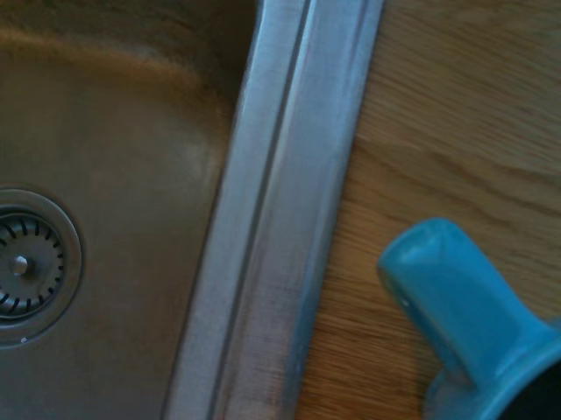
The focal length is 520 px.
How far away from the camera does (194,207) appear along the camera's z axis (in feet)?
1.24

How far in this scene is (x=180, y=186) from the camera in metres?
0.38

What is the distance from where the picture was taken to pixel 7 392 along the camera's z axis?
371 millimetres

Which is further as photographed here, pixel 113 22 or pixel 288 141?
pixel 113 22

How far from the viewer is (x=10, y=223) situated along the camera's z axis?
395 millimetres

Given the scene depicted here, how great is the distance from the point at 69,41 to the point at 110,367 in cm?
24.0

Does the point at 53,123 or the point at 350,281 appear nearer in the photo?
the point at 350,281

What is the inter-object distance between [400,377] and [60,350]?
0.28 metres

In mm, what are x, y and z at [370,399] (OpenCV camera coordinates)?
(29, 65, 183)

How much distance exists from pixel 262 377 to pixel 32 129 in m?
0.31

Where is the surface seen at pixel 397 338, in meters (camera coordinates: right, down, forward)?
(0.039, 0.044, 0.186)

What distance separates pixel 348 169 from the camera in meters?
0.19

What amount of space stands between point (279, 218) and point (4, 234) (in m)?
0.30

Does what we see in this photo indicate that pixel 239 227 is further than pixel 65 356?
No

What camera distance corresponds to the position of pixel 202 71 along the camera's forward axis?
0.38m

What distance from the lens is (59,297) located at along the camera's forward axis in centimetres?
38.1

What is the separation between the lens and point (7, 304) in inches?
15.27

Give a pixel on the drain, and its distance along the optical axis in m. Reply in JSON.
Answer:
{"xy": [22, 263], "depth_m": 0.392}
